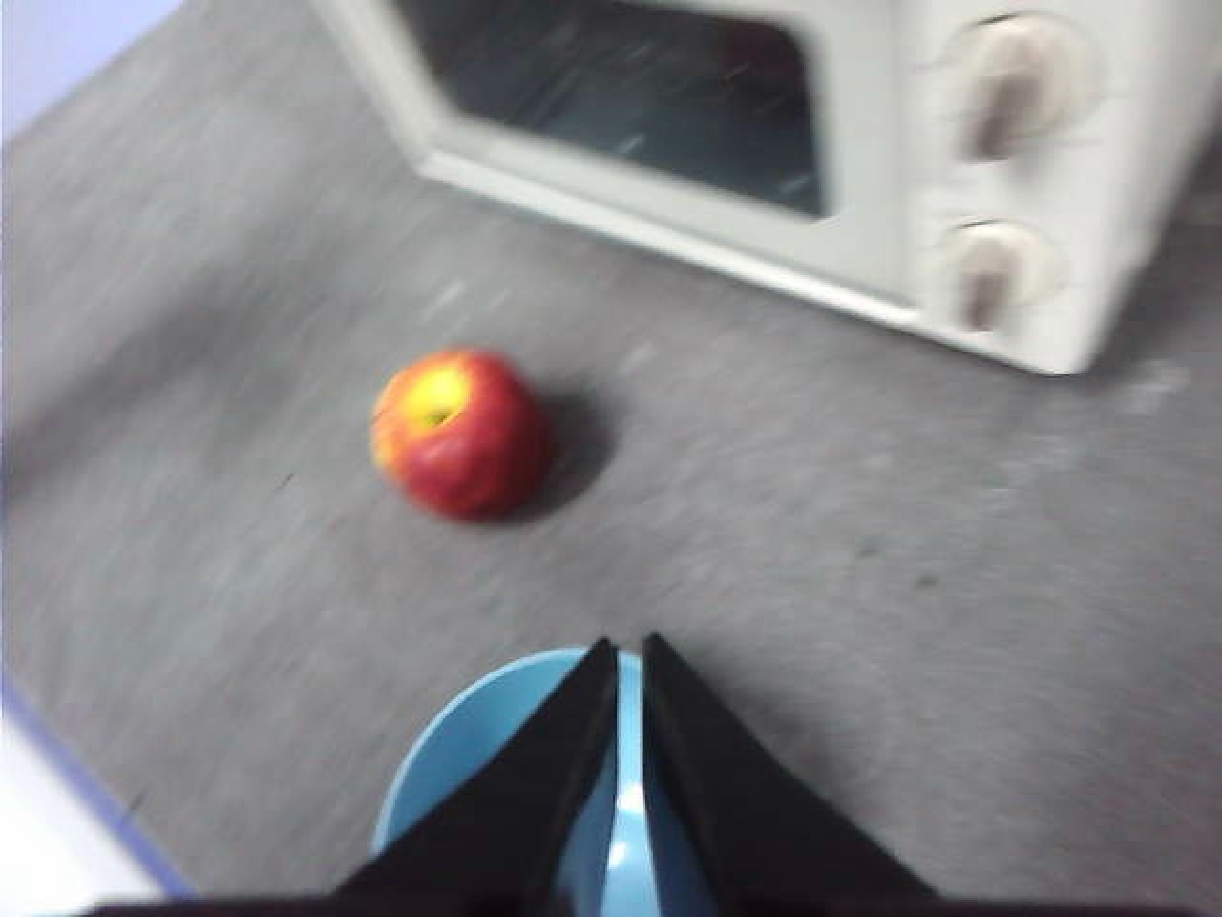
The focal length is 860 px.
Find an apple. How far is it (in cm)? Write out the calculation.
Position in the image: (461, 438)
Edge pixels: (420, 360), (497, 514)
Size in pixels = sqrt((497 - 420)^2 + (514 - 360)^2) = 172 px
Real size ≈ 7.2 cm
Distance from the camera = focal length * real size / size in pixels = 860 * 7.2 / 172 = 36.0 cm
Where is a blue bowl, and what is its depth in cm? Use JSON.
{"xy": [485, 715], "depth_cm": 29.5}
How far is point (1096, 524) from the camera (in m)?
0.323
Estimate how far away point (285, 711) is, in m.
0.362
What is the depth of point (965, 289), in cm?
31.4
